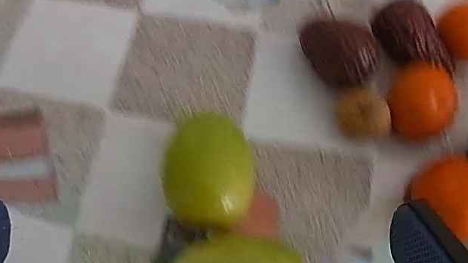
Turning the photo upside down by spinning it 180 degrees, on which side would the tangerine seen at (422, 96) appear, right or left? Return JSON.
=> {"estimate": "left"}
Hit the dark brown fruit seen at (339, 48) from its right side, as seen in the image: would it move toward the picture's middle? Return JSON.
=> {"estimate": "yes"}
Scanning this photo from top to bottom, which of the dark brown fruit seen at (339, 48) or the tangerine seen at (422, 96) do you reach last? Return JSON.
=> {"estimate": "the tangerine"}
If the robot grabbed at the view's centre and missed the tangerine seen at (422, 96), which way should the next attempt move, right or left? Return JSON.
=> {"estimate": "right"}
